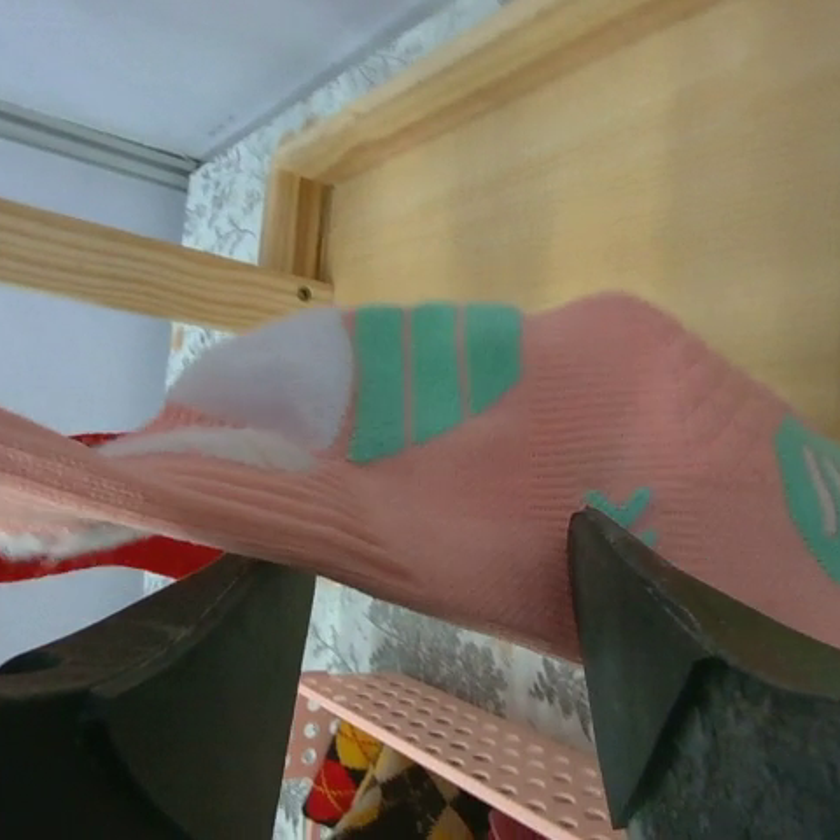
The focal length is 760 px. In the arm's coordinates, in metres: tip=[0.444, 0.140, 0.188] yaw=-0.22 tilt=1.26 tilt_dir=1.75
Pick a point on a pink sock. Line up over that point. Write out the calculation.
Pink sock: at (380, 447)
Going straight down, the gripper lands at: (442, 521)
Offset right in the picture ≈ 0.004 m
Offset up in the picture ≈ 0.012 m
Picture right, in the arm's axes = (cos(yaw), sin(yaw)) = (cos(-0.22), sin(-0.22)) = (0.976, -0.218)
Picture up, in the arm's axes = (-sin(yaw), cos(yaw)) = (0.218, 0.976)
Move = offset right × picture right + offset up × picture up = 0.004 × (0.976, -0.218) + 0.012 × (0.218, 0.976) = (0.007, 0.011) m
New position = tip + move = (0.444, 0.140) + (0.007, 0.011) = (0.451, 0.151) m
Length of the move = √(0.007² + 0.011²) = 0.013 m
Lined up before the move (within 0.02 m)? 0.013 < 0.02, so yes
